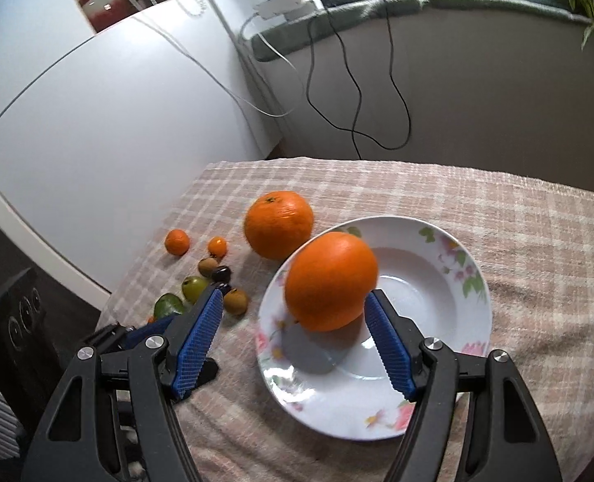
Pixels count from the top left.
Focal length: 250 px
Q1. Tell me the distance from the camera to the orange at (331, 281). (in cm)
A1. About 16.2cm from the camera.

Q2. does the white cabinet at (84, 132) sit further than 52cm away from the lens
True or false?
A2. False.

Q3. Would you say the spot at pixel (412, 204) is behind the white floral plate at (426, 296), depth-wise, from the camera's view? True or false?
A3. True.

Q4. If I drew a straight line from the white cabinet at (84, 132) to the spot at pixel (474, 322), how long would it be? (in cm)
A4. Best guess: 57.2cm.

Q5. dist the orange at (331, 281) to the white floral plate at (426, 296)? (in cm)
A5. Roughly 8.6cm.

